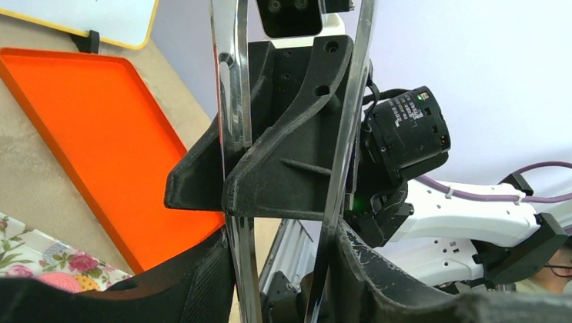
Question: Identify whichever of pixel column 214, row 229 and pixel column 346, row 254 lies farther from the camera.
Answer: Pixel column 214, row 229 is more distant.

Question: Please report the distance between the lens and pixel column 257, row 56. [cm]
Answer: It's about 19.2 cm away.

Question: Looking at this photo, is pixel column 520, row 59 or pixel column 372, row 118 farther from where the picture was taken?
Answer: Pixel column 520, row 59 is further.

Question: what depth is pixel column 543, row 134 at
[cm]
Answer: 61.3 cm from the camera.

